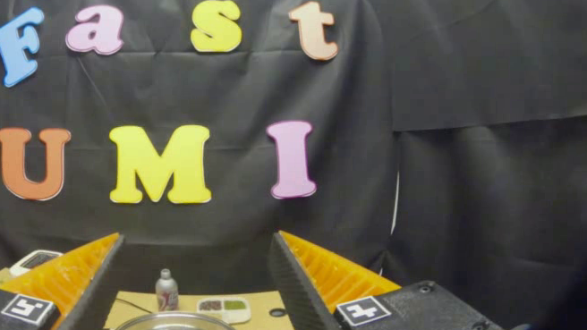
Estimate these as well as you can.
Q1. Hey, which is nearer the camera, the bottle at [165, 291] or the surface at [197, 207]?
A1. bottle at [165, 291]

Q2. Estimate the real-world distance between the bottle at [165, 291] and the white toaster at [32, 260]. In cm, please. Leave out the unit.
A2. 43.1

Q3. Seen from the camera, which is farther off, the surface at [49, 173] or the white toaster at [32, 260]?
A3. surface at [49, 173]

Q4. Is distance camera to the surface at [378, 81] smaller than 60 cm? Write 1 for yes and 0 for no.
A4. 0

Q5. Judging from the image, how far is the surface at [197, 207] from the surface at [401, 90] (cm)? Leave out the unit.
A5. 92.7

Q6. At what distance from the camera does the surface at [219, 38] appear (cm)? Leave out the unit.
A6. 96.1

Q7. Need the farther of the surface at [193, 287] and the surface at [343, 240] from the camera.
A7. surface at [343, 240]

Q8. Tell me the distance from the viewpoint to the surface at [401, 90]. In cm, please. Leave out the unit.
A8. 107.9

